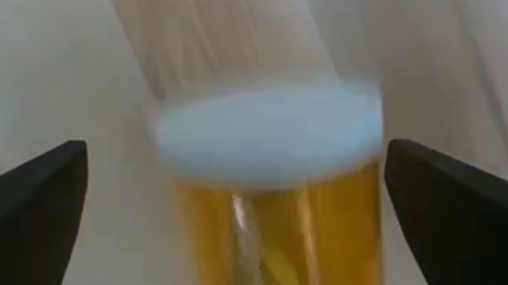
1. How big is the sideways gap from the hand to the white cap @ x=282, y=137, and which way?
Probably 10mm to the right.
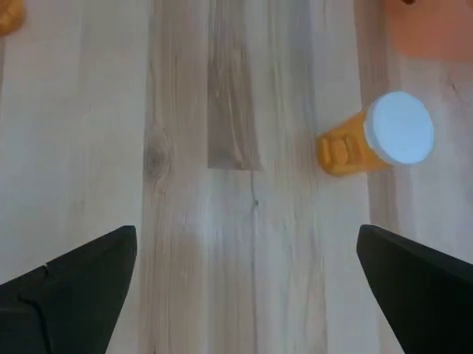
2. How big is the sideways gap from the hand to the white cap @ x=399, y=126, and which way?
Probably 98mm to the right.
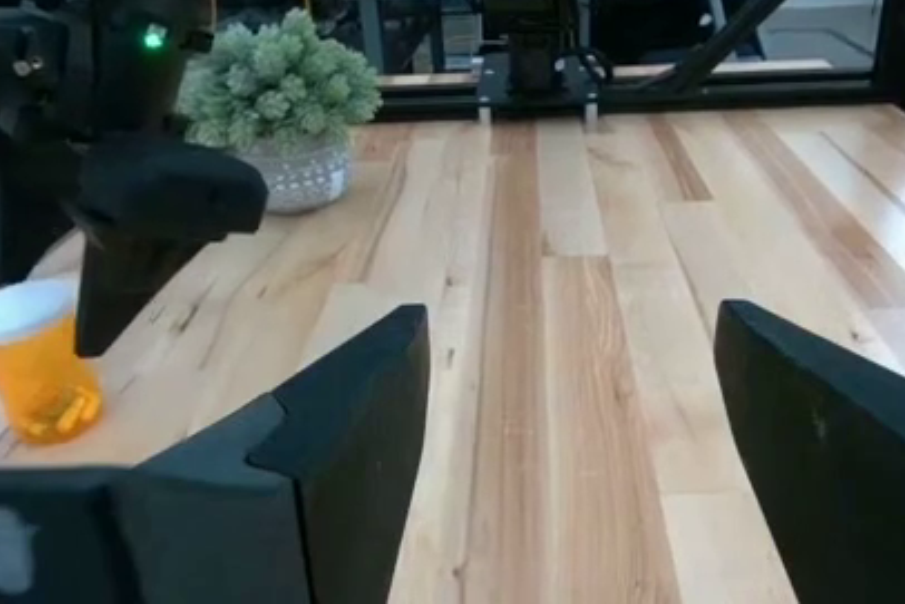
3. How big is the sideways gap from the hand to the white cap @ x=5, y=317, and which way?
Probably 239mm to the left.
